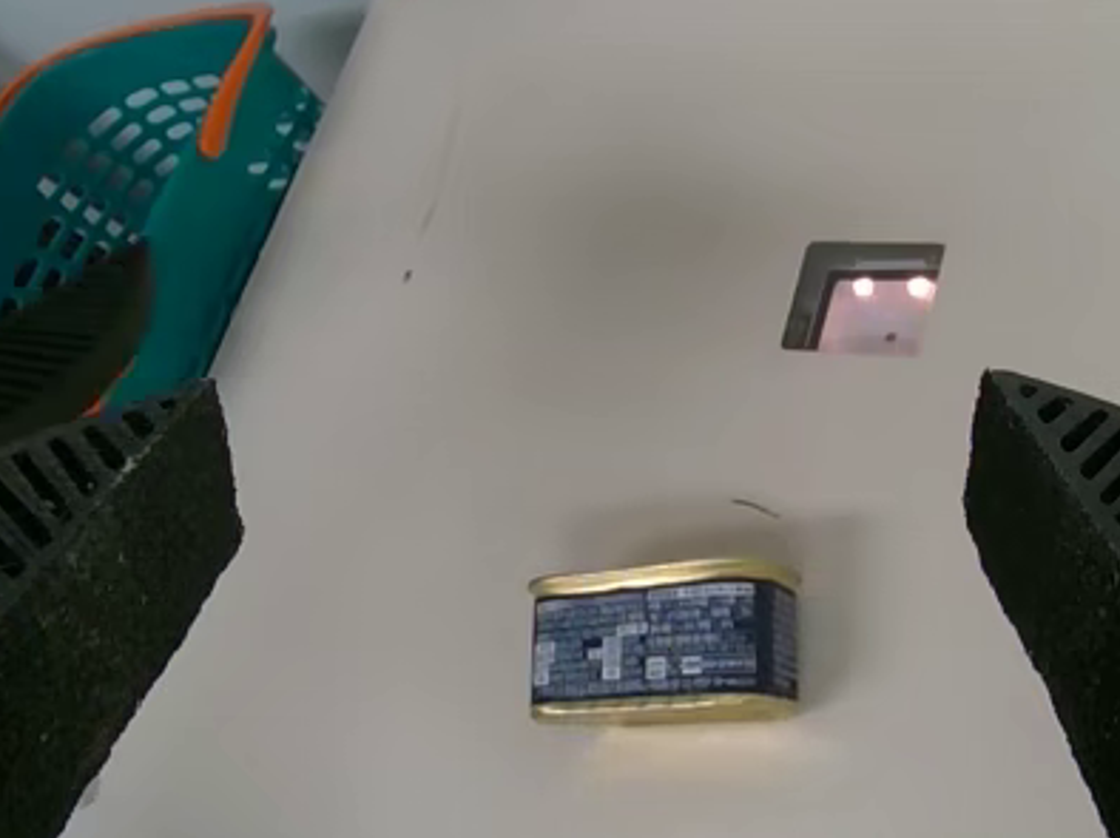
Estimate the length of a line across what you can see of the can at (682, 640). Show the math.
Real size: about 9.7 cm
Edges: (532, 640), (797, 640)
Size in the image = 797 - 532 = 265 px
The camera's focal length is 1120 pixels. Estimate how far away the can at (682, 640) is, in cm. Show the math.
Distance from the camera = focal length * real size / size in the image = 1120 * 9.7 / 265 = 41.0 cm
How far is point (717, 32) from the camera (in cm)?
56.6
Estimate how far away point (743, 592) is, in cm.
38.3
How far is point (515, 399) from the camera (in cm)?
53.4
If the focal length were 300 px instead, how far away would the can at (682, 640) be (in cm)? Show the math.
Distance from the camera = focal length * real size / size in the image = 300 * 9.7 / 265 = 11.0 cm
